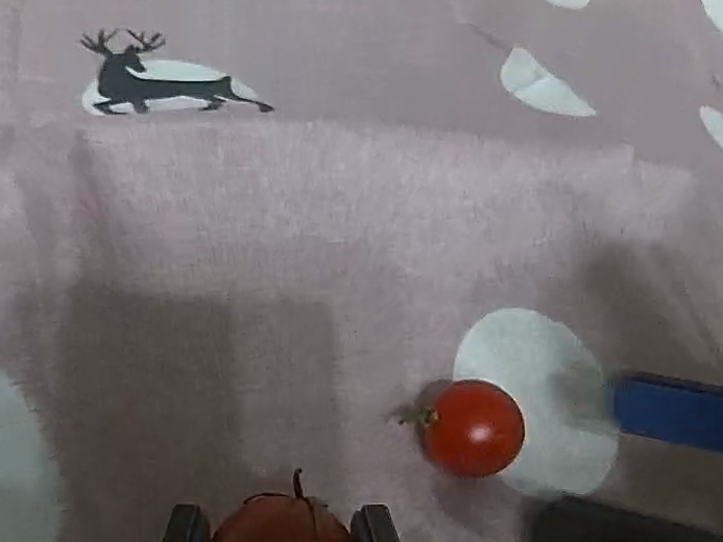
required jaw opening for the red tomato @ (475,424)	28 millimetres
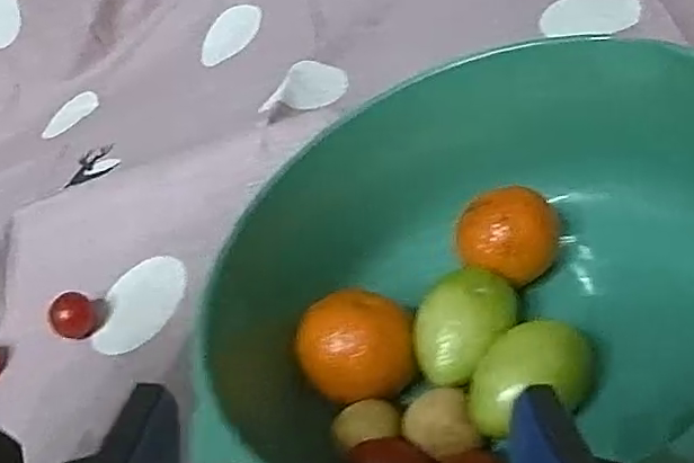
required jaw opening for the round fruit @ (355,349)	44 millimetres
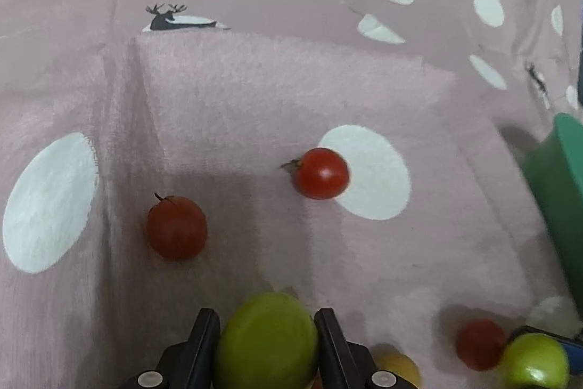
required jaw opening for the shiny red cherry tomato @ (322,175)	30 millimetres
